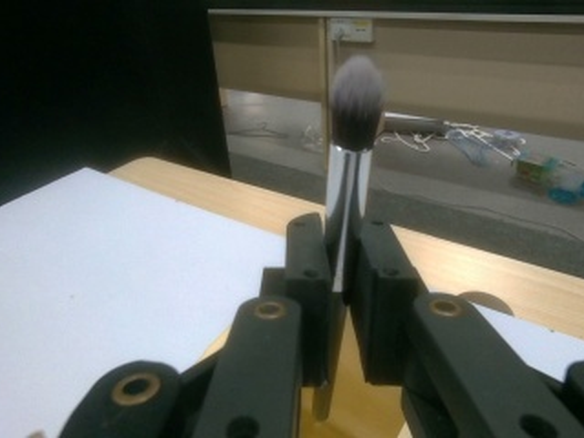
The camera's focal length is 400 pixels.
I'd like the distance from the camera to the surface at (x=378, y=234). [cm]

The surface at (x=378, y=234) appears at a camera distance of 8.9 centimeters.

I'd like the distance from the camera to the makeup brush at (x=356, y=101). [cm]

The makeup brush at (x=356, y=101) appears at a camera distance of 6.8 centimeters.

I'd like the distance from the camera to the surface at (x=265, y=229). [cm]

The surface at (x=265, y=229) appears at a camera distance of 44.4 centimeters.

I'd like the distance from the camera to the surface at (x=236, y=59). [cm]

The surface at (x=236, y=59) appears at a camera distance of 159.0 centimeters.

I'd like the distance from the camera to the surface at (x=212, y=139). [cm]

The surface at (x=212, y=139) appears at a camera distance of 142.7 centimeters.

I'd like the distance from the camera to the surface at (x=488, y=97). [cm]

The surface at (x=488, y=97) appears at a camera distance of 129.1 centimeters.

